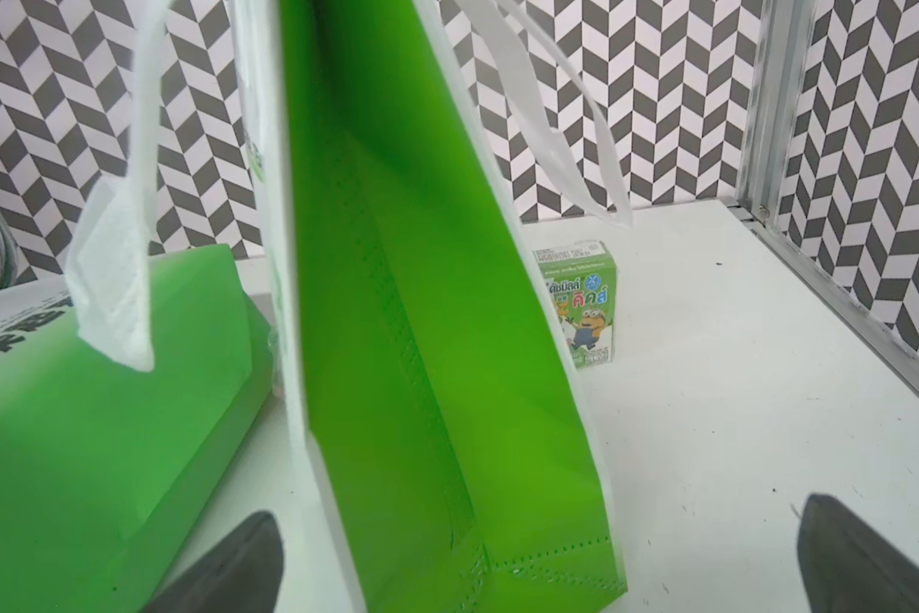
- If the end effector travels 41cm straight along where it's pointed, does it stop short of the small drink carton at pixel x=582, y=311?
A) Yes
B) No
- B)
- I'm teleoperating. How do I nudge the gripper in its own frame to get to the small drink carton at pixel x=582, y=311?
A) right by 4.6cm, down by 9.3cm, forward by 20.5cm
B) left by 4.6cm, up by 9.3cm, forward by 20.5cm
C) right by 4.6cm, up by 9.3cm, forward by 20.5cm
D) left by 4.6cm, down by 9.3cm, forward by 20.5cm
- A)
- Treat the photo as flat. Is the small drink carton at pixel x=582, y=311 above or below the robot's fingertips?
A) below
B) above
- B)
